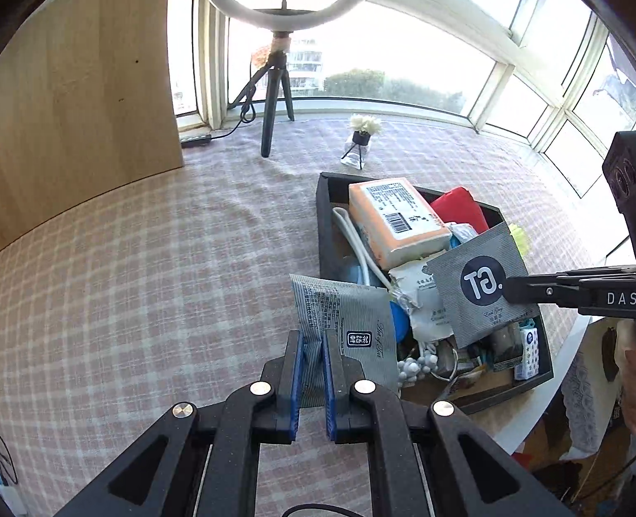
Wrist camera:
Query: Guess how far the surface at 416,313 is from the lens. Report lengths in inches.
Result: approximately 8.9 in
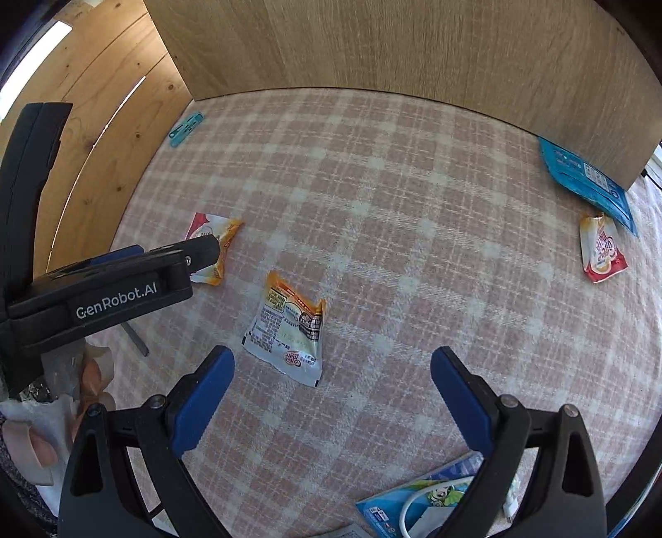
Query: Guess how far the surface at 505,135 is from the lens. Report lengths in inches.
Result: approximately 6.1 in
